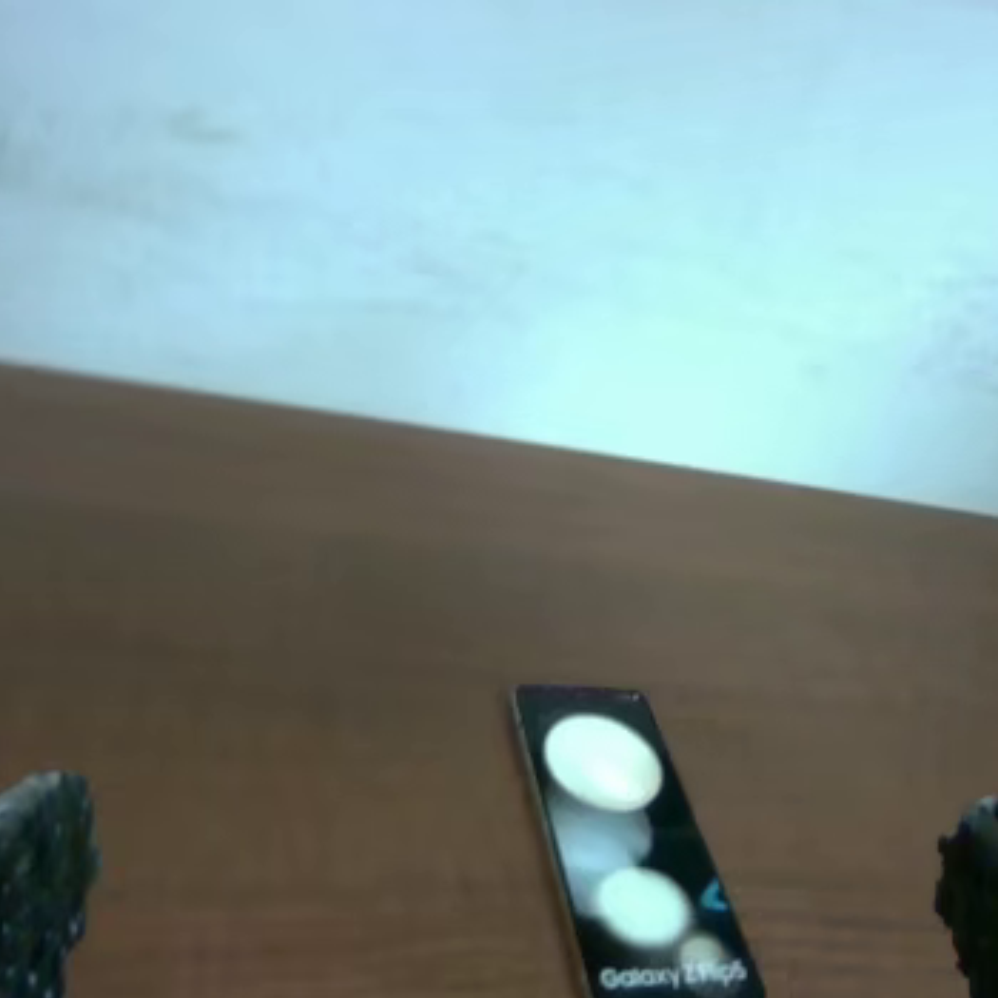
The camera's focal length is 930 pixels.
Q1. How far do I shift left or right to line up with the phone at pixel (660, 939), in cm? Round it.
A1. right by 5 cm

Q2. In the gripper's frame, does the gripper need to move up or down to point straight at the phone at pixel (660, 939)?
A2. down

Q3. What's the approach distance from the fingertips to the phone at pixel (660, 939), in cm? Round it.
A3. around 18 cm

